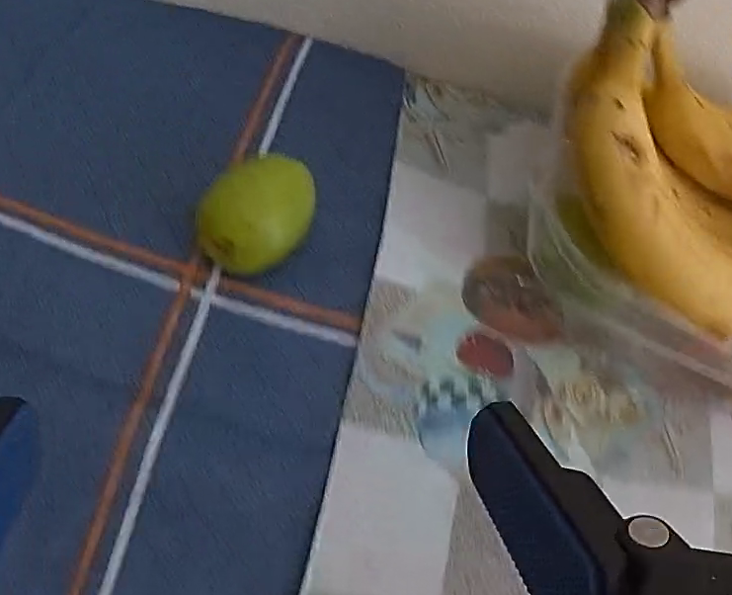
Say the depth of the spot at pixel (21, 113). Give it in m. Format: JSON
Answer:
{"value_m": 0.246}
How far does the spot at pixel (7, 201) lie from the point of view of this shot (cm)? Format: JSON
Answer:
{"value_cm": 22.5}
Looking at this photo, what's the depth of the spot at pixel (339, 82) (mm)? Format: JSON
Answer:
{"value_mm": 303}
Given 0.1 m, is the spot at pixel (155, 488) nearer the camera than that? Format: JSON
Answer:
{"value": false}
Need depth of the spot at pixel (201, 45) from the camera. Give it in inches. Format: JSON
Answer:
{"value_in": 11.5}
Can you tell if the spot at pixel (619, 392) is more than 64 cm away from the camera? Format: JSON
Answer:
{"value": false}
